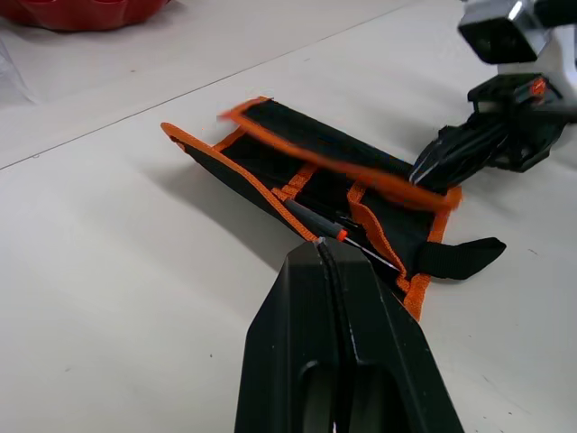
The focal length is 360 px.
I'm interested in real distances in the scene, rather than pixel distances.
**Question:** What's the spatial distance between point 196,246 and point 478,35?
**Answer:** 0.220 m

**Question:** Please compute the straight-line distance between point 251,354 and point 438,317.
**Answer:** 0.146 m

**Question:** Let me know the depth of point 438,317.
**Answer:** 0.180 m

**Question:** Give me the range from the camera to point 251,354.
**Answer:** 0.063 m

